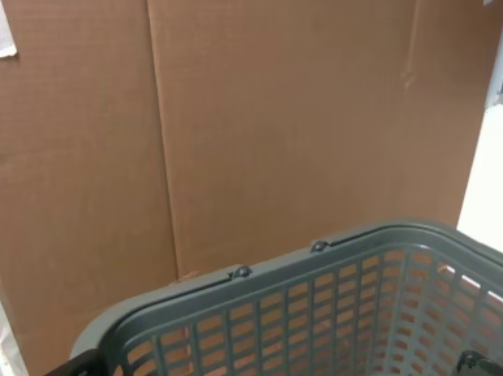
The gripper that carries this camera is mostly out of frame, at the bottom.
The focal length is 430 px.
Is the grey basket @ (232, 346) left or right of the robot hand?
left
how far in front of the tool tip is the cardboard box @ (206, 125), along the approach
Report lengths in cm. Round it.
41 centimetres
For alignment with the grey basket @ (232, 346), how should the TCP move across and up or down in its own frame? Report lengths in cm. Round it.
5 centimetres to the left / 23 centimetres down
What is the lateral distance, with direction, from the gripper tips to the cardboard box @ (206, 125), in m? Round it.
0.08 metres to the left
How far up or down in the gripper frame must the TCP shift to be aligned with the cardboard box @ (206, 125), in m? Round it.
0.04 metres down
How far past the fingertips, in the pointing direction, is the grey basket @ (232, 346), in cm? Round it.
26 centimetres
